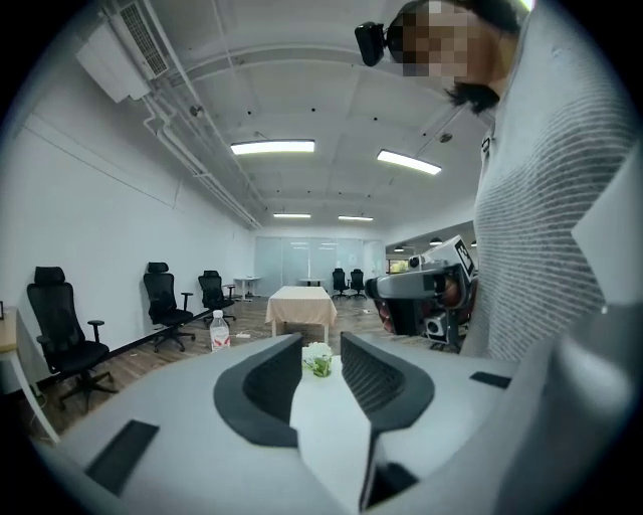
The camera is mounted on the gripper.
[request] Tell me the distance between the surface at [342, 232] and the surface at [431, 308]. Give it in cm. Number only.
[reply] 606.2
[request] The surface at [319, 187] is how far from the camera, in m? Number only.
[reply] 4.486
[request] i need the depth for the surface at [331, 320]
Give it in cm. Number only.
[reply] 192.4
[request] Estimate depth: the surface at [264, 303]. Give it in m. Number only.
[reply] 4.798
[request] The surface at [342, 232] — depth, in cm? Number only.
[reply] 610.9
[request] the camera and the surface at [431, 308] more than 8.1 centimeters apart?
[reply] yes
